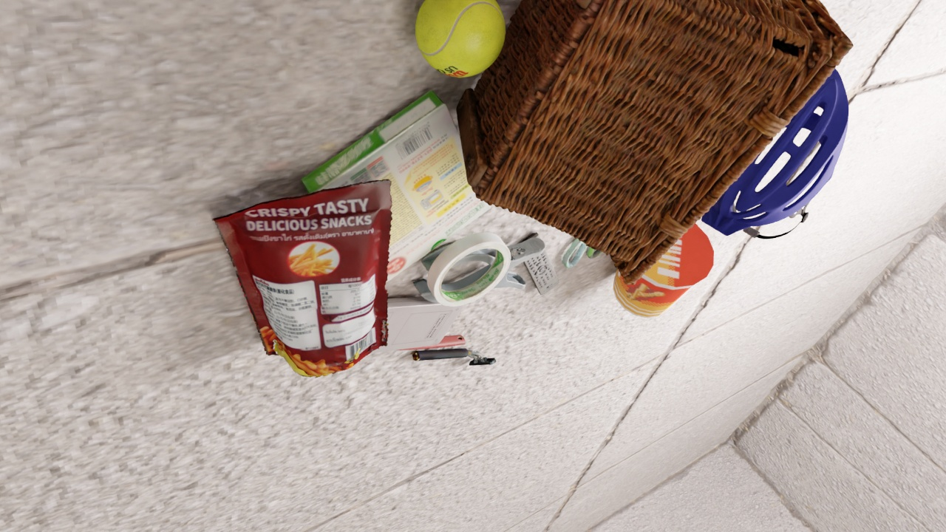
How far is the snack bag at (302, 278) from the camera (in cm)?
59.2
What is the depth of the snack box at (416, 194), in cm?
61.6
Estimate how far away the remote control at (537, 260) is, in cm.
87.3
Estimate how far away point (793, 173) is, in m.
0.83
